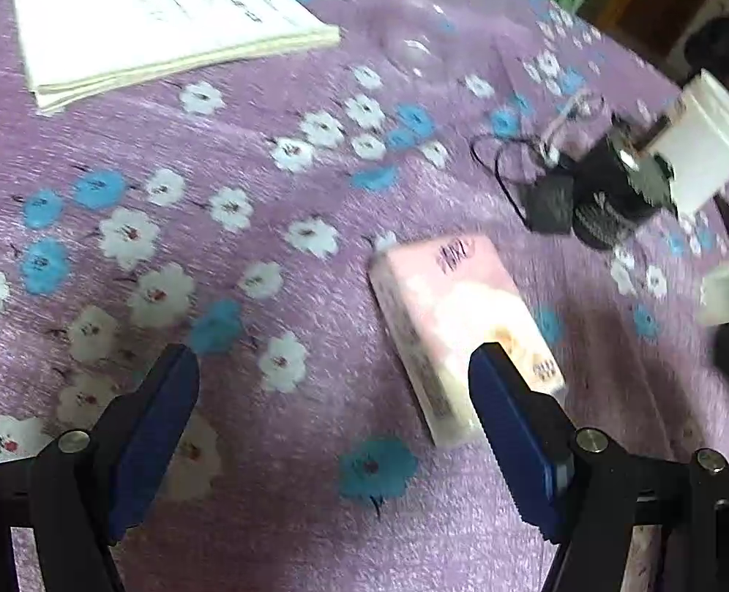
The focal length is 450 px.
* **camera-to-point at [650, 193] distance:** 8 inches
* **depth reading for the point at [199, 434]:** 5 inches
* **less depth (the point at [285, 459] vs the point at [249, 108]):** the point at [285, 459]
* **sensor-to-point at [538, 442] distance:** 3 inches
* **front-most of the point at [408, 0], the point at [685, 17]:** the point at [408, 0]
* **dist the point at [285, 459] to the point at [199, 434]:** 1 inch
* **d(the point at [685, 17], the point at [538, 442]):** 211 inches
